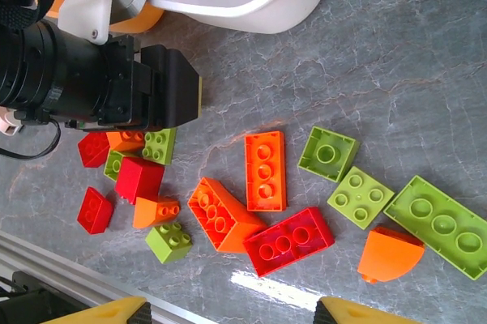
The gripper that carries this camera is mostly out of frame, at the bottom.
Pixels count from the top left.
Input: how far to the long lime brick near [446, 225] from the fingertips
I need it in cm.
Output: Around 16.9 cm to the long lime brick near [446, 225].
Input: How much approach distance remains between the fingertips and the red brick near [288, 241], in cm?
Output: Roughly 13.5 cm ahead of the tips.
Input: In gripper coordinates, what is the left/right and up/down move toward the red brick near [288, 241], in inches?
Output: To center the red brick near [288, 241] on the tool axis, the gripper moves 1.7 in to the right and 2.7 in down.
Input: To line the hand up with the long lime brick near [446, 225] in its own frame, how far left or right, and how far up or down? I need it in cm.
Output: The alignment correction needed for the long lime brick near [446, 225] in the tool frame is 13.4 cm to the right and 3.2 cm down.
